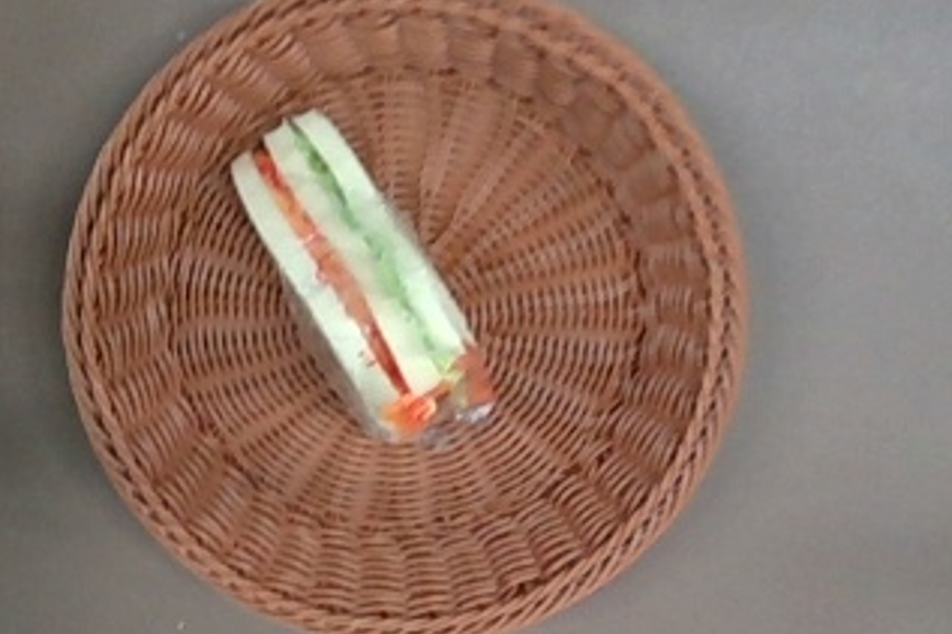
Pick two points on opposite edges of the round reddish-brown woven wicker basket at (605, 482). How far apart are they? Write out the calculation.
Actual span ≈ 29.2 cm
Opposite edges: (61, 309), (746, 309)
Span in the image = 746 - 61 = 685 px
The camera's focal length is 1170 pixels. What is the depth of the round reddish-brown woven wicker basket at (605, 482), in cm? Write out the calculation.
Depth = focal length · actual span / span in the image = 1170 · 29.2 / 685 = 49.9 cm
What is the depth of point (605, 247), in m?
0.525
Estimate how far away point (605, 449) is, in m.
0.548
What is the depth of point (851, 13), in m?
0.505
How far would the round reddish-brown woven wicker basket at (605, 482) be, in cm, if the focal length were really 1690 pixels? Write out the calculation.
Depth = focal length · actual span / span in the image = 1690 · 29.2 / 685 = 72.0 cm
